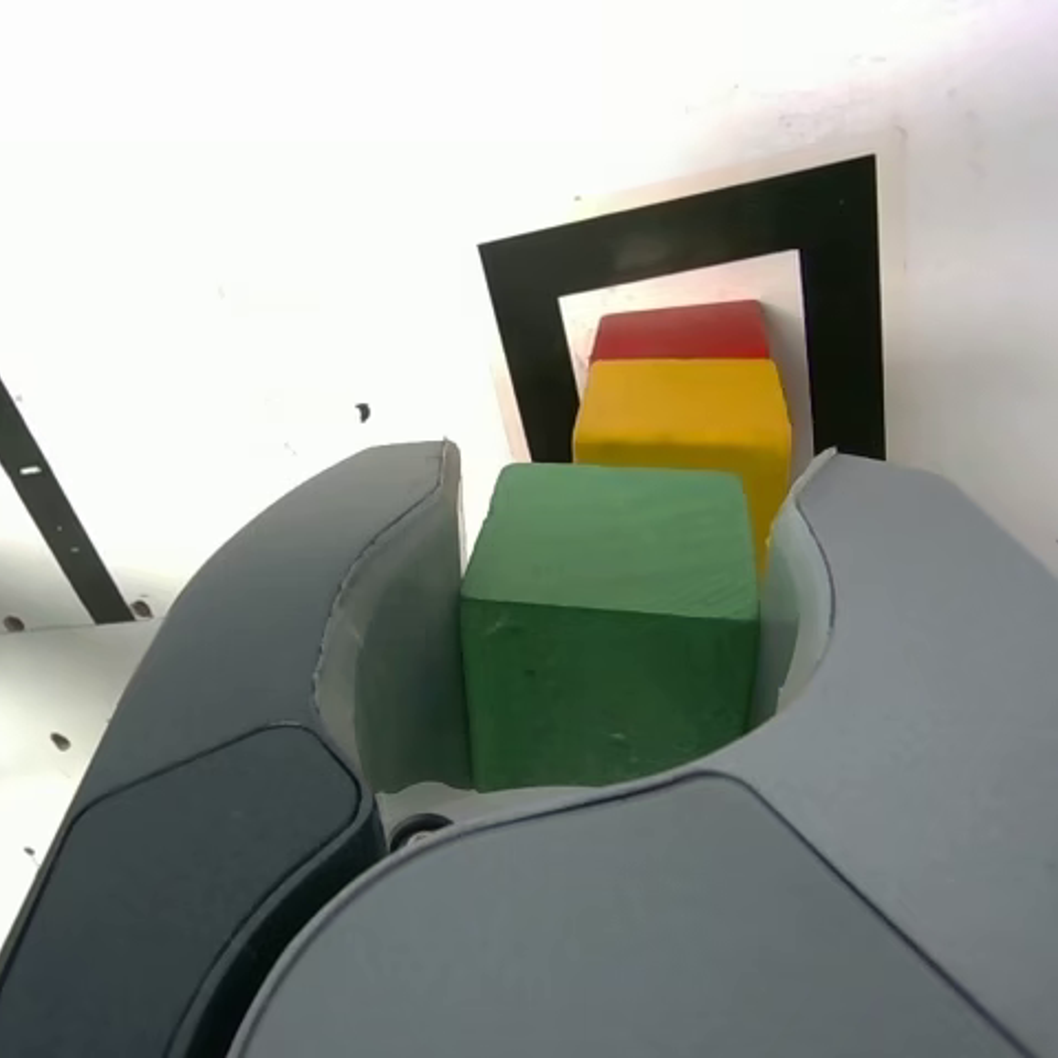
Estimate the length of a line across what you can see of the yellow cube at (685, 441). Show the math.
Real size: about 4.2 cm
Edge pixels: (578, 412), (788, 470)
Size in pixels = sqrt((788 - 578)^2 + (470 - 412)^2) = 218 px
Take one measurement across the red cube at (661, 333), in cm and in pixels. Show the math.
Real size: about 4.1 cm
Edge pixels: (594, 337), (768, 328)
Size in pixels = sqrt((768 - 594)^2 + (337 - 328)^2) = 174 px
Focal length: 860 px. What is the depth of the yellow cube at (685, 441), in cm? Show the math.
Depth = focal length * real size / size in pixels = 860 * 4.2 / 218 = 16.6 cm
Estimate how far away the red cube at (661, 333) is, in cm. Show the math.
Depth = focal length * real size / size in pixels = 860 * 4.1 / 174 = 20.3 cm
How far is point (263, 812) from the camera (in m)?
0.07
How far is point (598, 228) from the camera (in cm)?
22.1
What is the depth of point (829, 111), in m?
0.20
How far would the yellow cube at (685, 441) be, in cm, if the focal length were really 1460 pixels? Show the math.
Depth = focal length * real size / size in pixels = 1460 * 4.2 / 218 = 28.1 cm
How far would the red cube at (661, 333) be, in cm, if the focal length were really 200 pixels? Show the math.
Depth = focal length * real size / size in pixels = 200 * 4.1 / 174 = 4.7 cm
